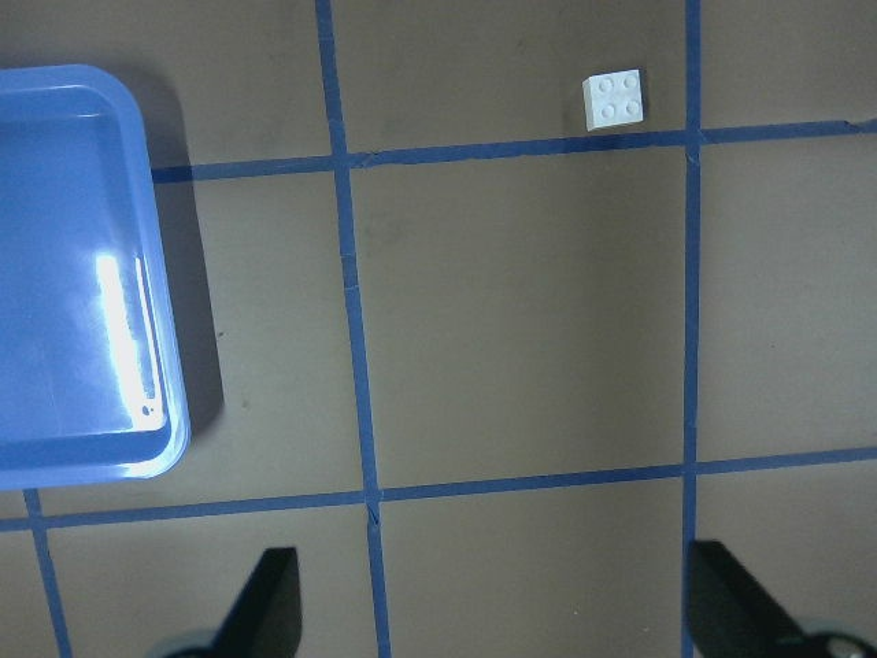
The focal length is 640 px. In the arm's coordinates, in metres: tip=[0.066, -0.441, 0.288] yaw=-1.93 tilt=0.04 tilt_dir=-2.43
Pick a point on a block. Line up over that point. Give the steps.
Block: at (613, 95)
Going straight down, the gripper lands at: (445, 357)
Offset right in the image ≈ 0.110 m
Offset up in the image ≈ 0.171 m
Image right, in the arm's axes = (cos(yaw), sin(yaw)) = (cos(-1.93), sin(-1.93)) = (-0.352, -0.936)
Image up, in the arm's axes = (-sin(yaw), cos(yaw)) = (0.936, -0.352)
Move = offset right * image right + offset up * image up = 0.110 * (-0.352, -0.936) + 0.171 * (0.936, -0.352) = (0.121, -0.163) m
New position = tip + move = (0.066, -0.441) + (0.121, -0.163) = (0.187, -0.604) m
Distance to move = sqrt(0.121^2 + (-0.163)^2) = 0.203 m
Lined up before moving (within 0.02 m)? 0.203 >= 0.02, so no
